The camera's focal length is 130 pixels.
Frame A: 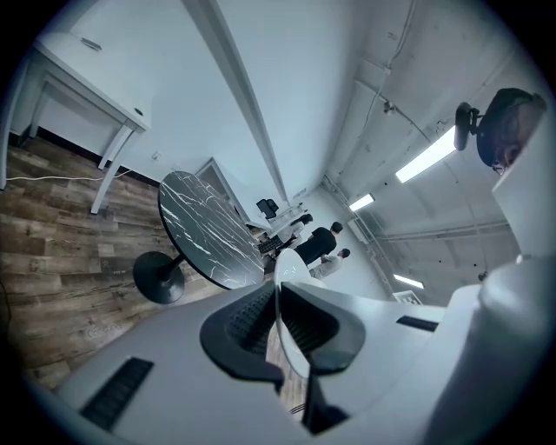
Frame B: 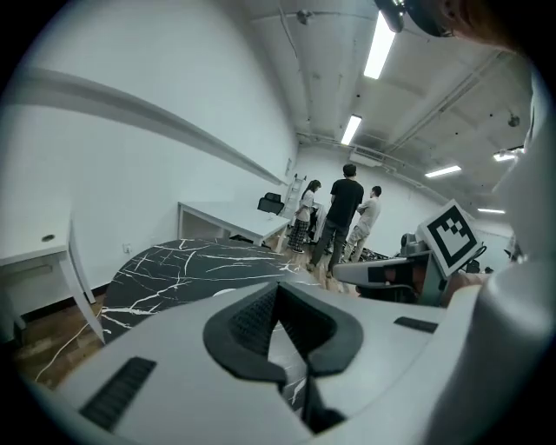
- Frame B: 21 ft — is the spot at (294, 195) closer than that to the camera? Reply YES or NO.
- YES
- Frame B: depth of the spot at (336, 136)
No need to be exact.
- ~11 ft
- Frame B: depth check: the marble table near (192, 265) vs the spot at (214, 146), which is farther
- The spot at (214, 146)
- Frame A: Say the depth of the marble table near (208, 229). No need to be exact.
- ~2 ft
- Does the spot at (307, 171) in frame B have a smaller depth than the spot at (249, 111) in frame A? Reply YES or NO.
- NO
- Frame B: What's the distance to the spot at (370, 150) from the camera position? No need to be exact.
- ~10 ft
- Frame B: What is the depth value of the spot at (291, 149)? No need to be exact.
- ~12 ft
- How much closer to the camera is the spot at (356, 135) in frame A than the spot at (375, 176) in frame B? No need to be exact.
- 6 ft
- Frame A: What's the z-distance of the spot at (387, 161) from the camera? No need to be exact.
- ~7 ft
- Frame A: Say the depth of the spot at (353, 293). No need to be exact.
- ~14 ft
